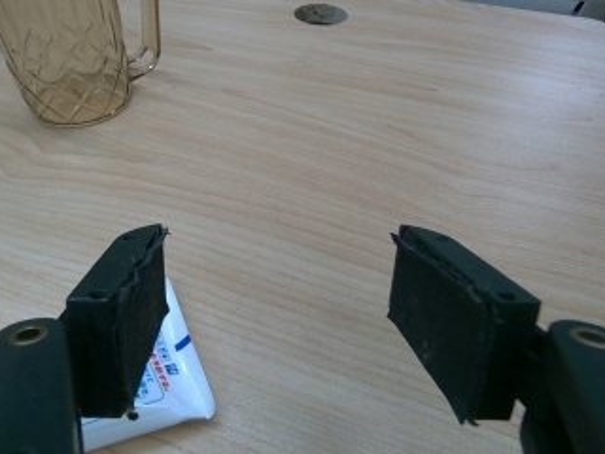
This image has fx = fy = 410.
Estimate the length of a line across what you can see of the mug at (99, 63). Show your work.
True span ≈ 9.6 cm
Edge pixels: (8, 63), (155, 63)
Span in pixels = 155 - 8 = 147 px
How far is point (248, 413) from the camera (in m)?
0.150
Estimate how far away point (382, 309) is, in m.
0.178
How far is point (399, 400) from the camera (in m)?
0.153
